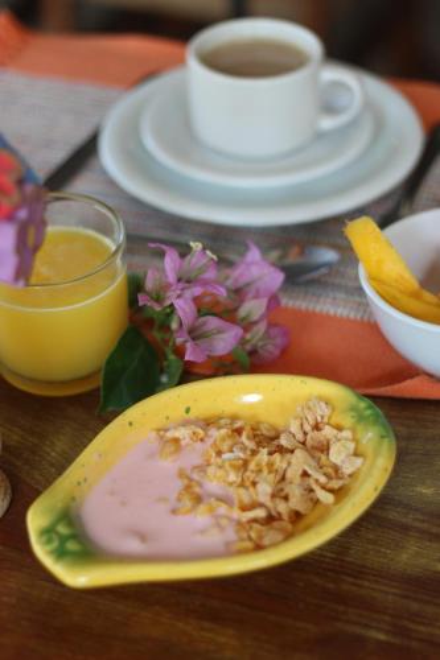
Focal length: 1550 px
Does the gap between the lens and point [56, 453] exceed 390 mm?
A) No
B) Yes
B
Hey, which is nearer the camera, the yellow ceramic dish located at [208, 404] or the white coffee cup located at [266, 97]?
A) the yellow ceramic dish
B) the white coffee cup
A
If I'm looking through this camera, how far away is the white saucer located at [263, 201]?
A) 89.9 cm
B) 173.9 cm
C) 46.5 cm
A
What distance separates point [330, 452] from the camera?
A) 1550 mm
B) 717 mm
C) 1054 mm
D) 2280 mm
B
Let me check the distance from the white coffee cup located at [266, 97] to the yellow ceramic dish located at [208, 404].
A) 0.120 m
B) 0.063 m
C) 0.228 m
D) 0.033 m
C
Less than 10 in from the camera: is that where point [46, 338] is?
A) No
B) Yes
A
